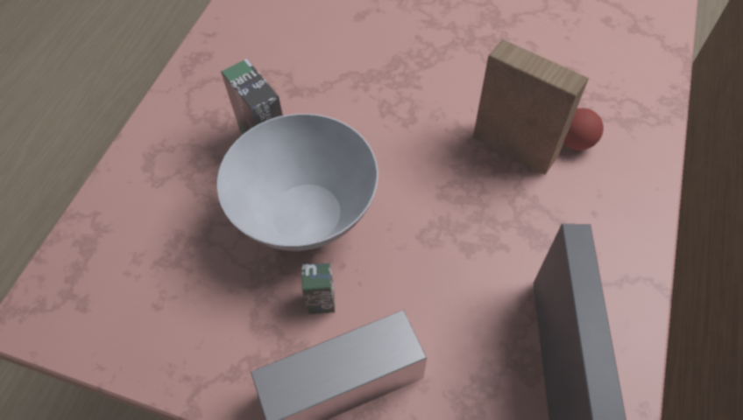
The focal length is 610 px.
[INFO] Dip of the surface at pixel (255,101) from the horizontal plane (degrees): 1 degree
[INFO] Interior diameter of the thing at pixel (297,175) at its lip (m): 0.128 meters
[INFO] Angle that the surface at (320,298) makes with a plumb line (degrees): 0 degrees
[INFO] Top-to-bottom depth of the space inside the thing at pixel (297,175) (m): 0.059 meters
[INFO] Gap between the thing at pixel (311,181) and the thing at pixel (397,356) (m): 0.071 meters
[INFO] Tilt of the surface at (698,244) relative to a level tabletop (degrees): 90 degrees
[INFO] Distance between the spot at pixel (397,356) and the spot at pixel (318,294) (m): 0.081 meters
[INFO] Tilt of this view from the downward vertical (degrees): 32 degrees
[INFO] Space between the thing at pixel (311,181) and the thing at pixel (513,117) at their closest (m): 0.116 meters
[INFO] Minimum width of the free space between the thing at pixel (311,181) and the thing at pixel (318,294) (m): 0.012 meters
